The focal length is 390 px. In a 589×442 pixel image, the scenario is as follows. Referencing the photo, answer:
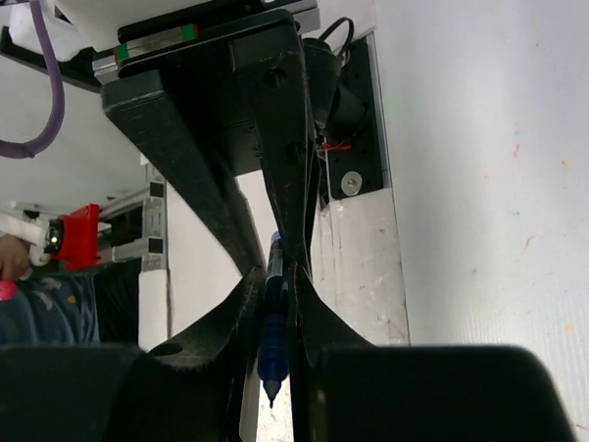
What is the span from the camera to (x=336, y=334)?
0.263 ft

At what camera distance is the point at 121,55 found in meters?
0.127

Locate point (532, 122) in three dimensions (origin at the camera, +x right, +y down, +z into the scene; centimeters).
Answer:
(21.6, -9.0, 34.9)

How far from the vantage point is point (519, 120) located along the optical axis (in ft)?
1.168

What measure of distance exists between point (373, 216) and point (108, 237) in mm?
726

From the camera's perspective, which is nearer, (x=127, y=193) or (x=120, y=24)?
(x=120, y=24)

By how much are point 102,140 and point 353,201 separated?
1.163m

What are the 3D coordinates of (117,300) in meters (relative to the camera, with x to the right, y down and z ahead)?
(-0.475, 0.212, 1.027)

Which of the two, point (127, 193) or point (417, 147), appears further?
point (127, 193)

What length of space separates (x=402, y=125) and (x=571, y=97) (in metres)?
0.159

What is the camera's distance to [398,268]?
1.388 feet

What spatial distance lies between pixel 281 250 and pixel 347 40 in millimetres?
410

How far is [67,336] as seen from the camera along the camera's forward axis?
98.3 centimetres

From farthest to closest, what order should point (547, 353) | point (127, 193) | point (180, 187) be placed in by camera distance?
1. point (127, 193)
2. point (547, 353)
3. point (180, 187)

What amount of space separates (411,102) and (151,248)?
0.543m

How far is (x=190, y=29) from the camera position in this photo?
0.125 meters

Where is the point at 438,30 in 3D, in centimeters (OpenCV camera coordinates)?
(15.7, -20.8, 42.1)

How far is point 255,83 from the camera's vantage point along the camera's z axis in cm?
12.6

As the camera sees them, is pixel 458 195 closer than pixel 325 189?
Yes

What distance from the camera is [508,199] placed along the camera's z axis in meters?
0.356

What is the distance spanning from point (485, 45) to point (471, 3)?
0.172 feet

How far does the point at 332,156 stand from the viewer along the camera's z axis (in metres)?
0.493

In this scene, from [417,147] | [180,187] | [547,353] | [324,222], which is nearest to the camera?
[180,187]
